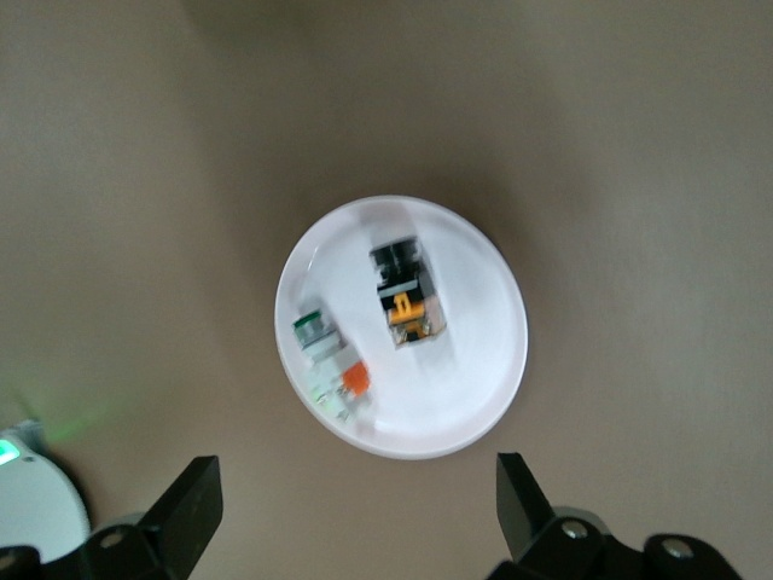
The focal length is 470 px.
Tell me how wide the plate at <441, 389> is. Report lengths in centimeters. 18.2
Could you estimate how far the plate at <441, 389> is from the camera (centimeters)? 33.1
